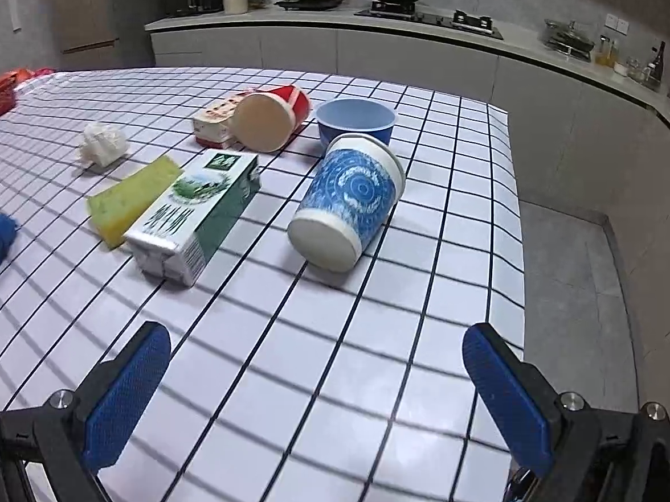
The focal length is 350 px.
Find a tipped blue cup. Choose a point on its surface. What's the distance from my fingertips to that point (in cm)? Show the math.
Where the fingertips would meet: at (317, 320), depth ≈ 12.9 cm
Tipped blue cup: at (349, 208), depth ≈ 22.5 cm
Ahead = object depth - fingertip depth = 22.5 - 12.9 = 9.6 cm
Right of the fingertips ≈ 2.1 cm
Down from the fingertips ≈ -4.7 cm
Straight-line distance = √(ahead² + right² + down²) = √(9.6² + 2.1² + (-4.7)²) = 10.9 cm
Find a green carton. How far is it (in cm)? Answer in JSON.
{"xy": [192, 219], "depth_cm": 23.9}
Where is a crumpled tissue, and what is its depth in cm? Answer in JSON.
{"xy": [102, 146], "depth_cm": 34.5}
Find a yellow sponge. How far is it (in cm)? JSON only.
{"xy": [135, 199], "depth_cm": 28.7}
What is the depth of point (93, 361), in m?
0.189
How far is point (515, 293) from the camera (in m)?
0.235
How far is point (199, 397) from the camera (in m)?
0.178
